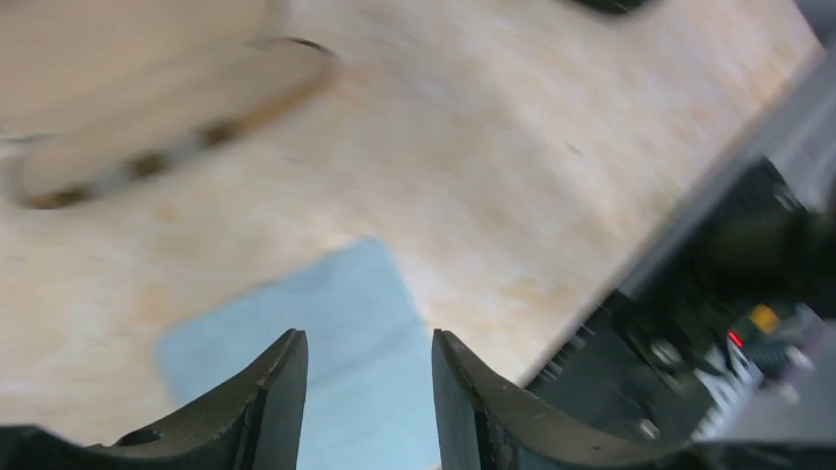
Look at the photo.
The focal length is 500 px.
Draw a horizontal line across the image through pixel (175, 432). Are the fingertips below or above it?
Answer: Above.
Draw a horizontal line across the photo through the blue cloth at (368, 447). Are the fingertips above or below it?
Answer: Above.
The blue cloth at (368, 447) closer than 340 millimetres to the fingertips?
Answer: Yep.
